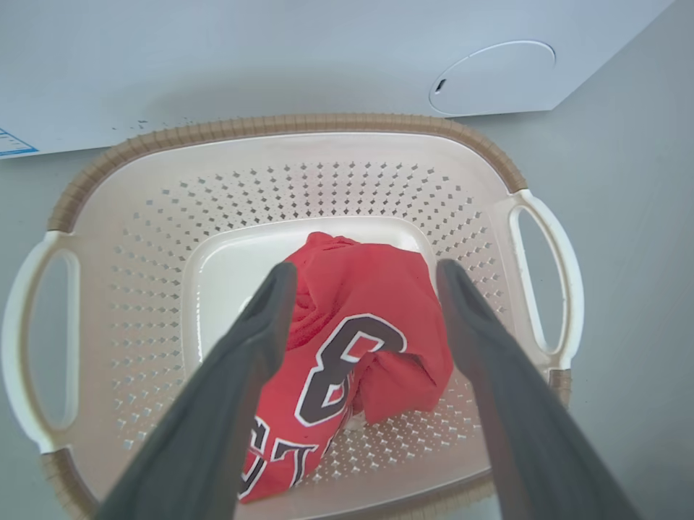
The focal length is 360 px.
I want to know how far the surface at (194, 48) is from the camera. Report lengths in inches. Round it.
10 inches or so.

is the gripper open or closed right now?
it's open

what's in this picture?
a gripper reaches over a white plastic laundry basket with a tan rim, which holds a crumpled red garment with black and white lettering, next to a white appliance-like panel on a grey floor.

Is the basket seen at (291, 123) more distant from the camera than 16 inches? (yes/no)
No

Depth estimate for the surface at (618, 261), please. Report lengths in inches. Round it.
15 inches, roughly.

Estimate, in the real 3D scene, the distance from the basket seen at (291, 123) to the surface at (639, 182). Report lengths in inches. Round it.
My estimate is 17 inches.

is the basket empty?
no, there's a red garment in it

